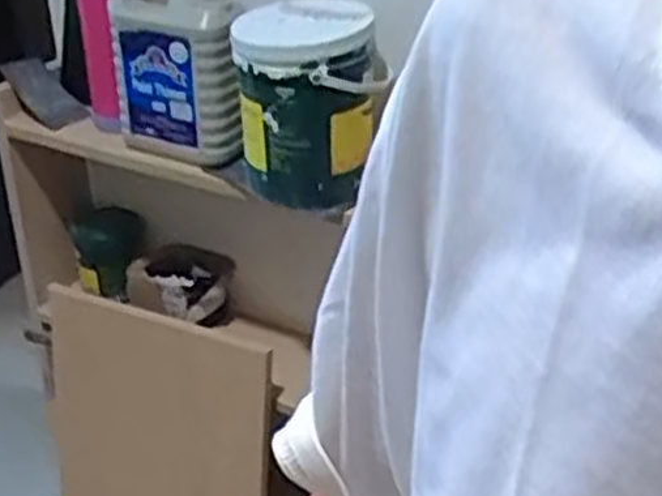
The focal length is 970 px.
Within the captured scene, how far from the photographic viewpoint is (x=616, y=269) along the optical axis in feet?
0.703

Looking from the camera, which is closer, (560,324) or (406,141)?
(560,324)

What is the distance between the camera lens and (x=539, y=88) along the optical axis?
0.242 metres

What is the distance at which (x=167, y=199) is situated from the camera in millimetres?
1390

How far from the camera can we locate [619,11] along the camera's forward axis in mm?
230

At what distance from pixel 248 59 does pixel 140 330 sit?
520 millimetres

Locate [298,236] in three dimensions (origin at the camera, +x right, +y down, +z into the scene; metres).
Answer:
(-0.042, -0.014, 1.251)

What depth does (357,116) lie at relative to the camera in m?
1.128

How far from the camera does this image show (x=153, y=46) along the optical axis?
118.8cm

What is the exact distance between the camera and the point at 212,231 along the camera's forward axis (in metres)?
1.406

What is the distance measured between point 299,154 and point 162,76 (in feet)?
0.730

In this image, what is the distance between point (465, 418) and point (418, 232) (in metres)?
0.068

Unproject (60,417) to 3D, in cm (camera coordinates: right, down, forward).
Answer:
(-39.1, 24.5, 141.4)

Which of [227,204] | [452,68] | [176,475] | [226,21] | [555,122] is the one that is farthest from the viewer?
[176,475]

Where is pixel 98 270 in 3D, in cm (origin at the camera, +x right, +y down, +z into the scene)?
(-36.5, 3.6, 152.9)

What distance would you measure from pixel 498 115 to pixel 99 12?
1060 millimetres

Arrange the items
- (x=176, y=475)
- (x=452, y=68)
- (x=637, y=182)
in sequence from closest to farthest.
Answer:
(x=637, y=182) → (x=452, y=68) → (x=176, y=475)

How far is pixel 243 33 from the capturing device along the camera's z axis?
1.123m

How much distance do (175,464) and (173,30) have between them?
26.69 inches

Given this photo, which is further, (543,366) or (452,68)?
(452,68)

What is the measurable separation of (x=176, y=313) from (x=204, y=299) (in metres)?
0.046

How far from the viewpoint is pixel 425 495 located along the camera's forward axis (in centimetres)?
28.4

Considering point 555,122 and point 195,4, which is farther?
point 195,4
